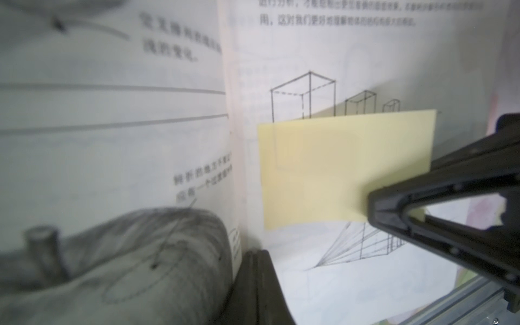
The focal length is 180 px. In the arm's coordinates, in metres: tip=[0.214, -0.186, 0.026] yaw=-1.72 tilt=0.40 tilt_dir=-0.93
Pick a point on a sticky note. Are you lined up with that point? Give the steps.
Sticky note: at (337, 174)
Going straight down, the gripper lands at: (256, 258)
Error right in the picture ≈ 0.041 m
Error up in the picture ≈ 0.043 m
Picture right, in the arm's axes = (cos(yaw), sin(yaw)) = (cos(-1.72), sin(-1.72)) = (-0.149, -0.989)
Picture up, in the arm's axes = (-sin(yaw), cos(yaw)) = (0.989, -0.149)
Move = error right * picture right + error up * picture up = 0.041 * (-0.149, -0.989) + 0.043 * (0.989, -0.149) = (0.036, -0.047) m
Target = tip + move = (0.214, -0.186) + (0.036, -0.047) = (0.250, -0.233) m
Length of the move = sqrt(0.036^2 + (-0.047)^2) = 0.059 m
Lined up (within 0.02 m)? 0.059 >= 0.02, so no
